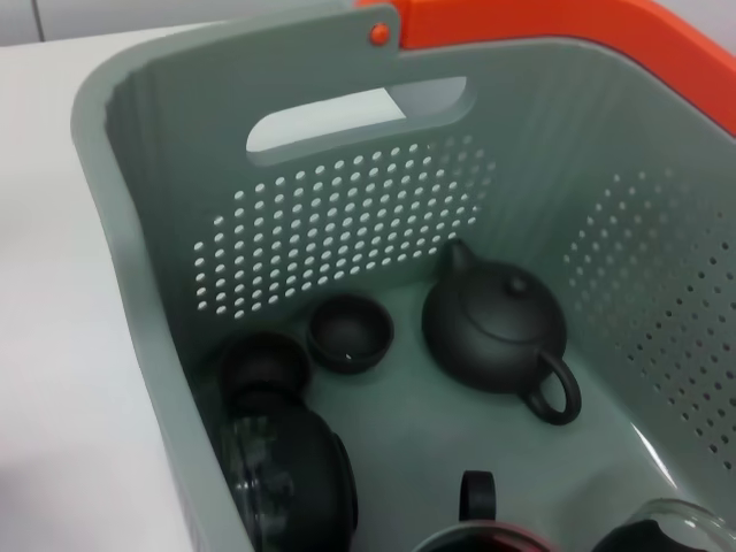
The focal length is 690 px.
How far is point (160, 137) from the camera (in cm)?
25.9
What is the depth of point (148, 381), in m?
0.20
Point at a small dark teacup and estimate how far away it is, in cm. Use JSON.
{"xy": [351, 334], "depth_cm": 39.4}
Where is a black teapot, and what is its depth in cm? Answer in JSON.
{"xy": [495, 328], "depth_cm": 36.8}
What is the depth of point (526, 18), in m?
0.32
